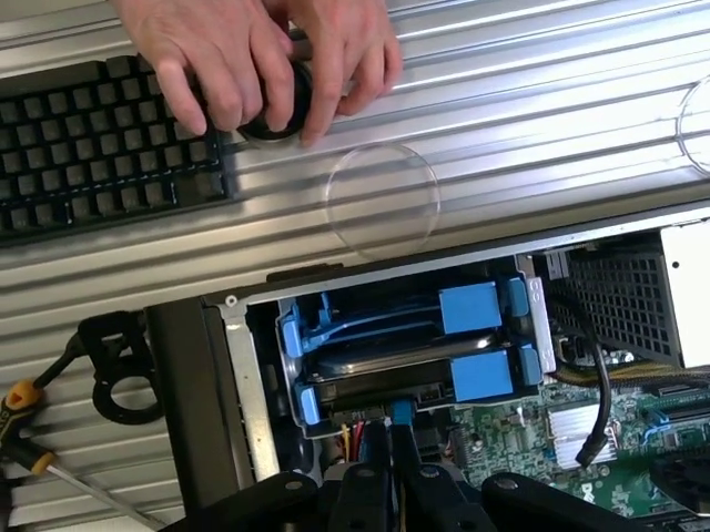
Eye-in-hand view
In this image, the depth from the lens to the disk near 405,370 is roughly 212 mm.
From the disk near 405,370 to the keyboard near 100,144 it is 294 mm.
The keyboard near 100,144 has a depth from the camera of 336 mm.
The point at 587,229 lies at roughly 187 mm from the camera.
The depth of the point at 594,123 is 363 mm.
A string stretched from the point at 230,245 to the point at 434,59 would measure 232 mm.
